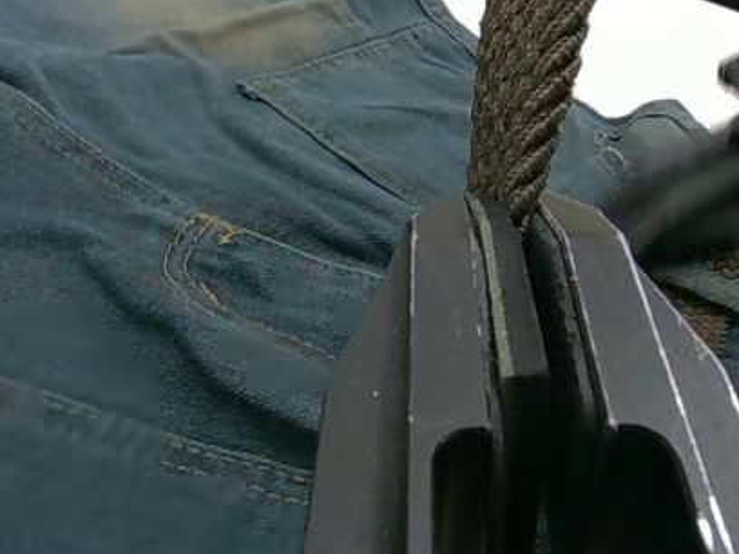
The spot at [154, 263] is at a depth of 23.7 centimeters.
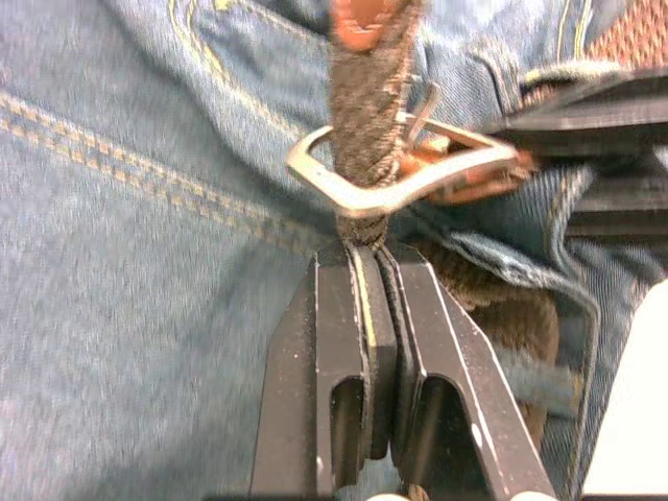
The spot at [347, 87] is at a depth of 7.2 centimeters.
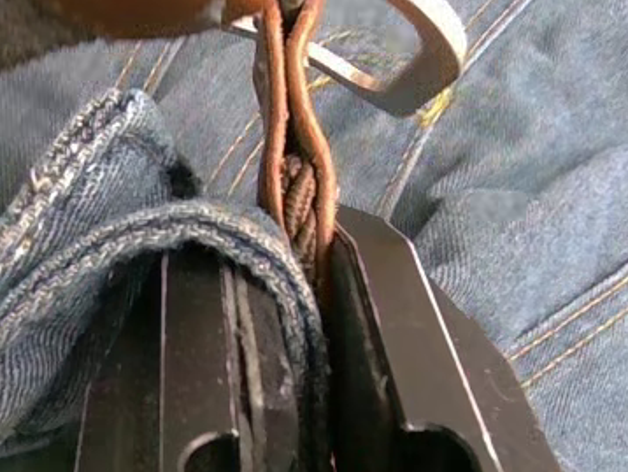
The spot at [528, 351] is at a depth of 18.0 centimeters.
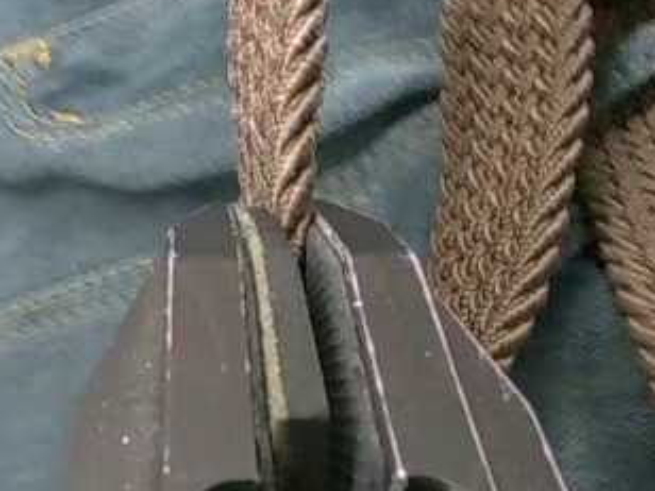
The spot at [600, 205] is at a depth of 13.2 centimeters.
